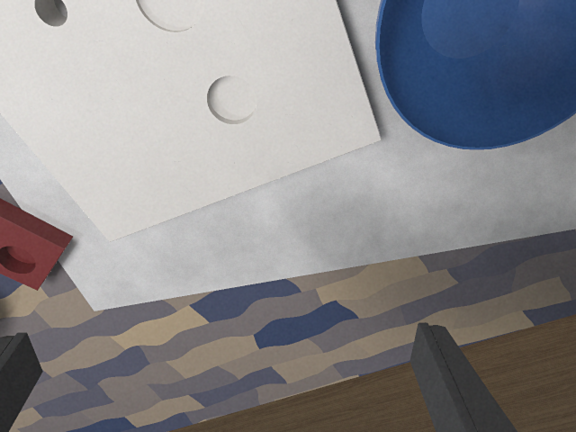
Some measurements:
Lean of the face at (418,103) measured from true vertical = 29°
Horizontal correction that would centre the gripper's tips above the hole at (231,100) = 0.019 metres
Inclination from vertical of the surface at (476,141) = 8°
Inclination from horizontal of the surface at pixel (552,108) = 75°
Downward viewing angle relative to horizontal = 55°
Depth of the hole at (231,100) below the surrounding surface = 0.007 metres
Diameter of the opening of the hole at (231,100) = 0.028 metres
